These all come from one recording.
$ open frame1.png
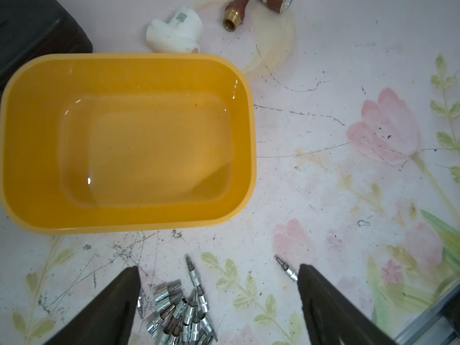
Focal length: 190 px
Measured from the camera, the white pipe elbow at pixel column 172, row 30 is 0.225 m away.
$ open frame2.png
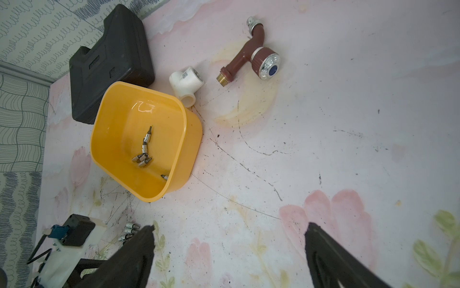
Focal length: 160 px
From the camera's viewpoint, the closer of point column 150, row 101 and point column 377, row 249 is point column 377, row 249.
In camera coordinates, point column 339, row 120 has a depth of 0.214 m.
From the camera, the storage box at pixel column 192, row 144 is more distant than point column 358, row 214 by 0.074 m.
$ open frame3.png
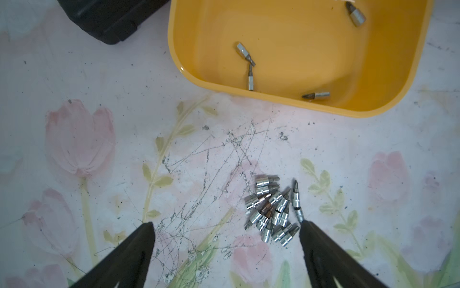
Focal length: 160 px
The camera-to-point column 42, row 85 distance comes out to 0.240 m.
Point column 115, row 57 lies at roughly 0.233 m from the camera.
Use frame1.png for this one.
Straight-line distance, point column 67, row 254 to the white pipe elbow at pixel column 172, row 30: 0.286 m.
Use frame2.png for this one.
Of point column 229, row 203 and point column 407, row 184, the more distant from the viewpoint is point column 229, row 203.
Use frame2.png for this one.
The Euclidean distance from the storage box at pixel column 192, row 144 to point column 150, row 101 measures 0.174 m.
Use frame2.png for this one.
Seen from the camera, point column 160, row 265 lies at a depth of 0.306 m.
